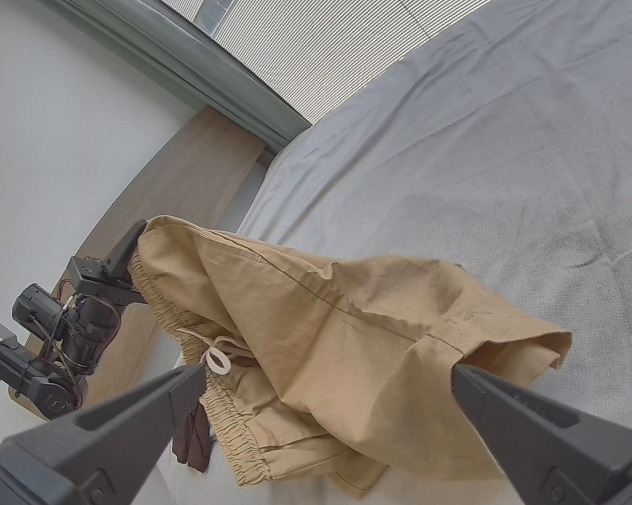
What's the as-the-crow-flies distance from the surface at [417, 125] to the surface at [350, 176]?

18.0 centimetres

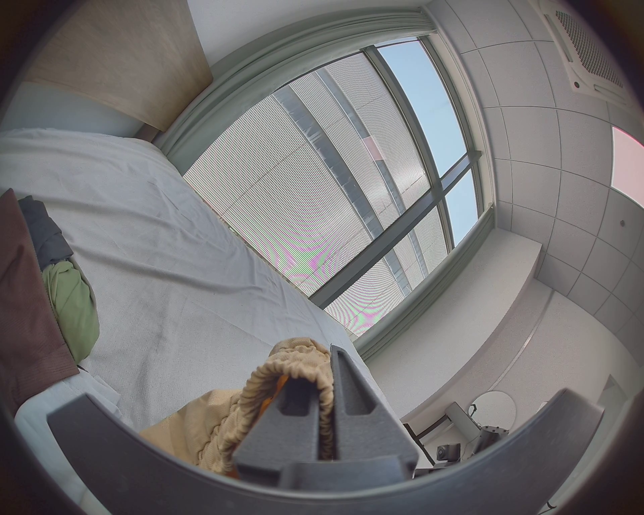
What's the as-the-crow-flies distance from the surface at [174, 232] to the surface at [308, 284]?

113.5 centimetres

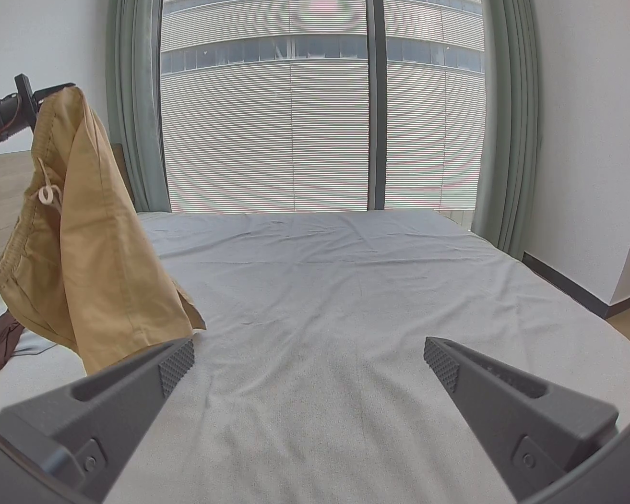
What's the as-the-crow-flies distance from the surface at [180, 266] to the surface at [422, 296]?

77.0 centimetres

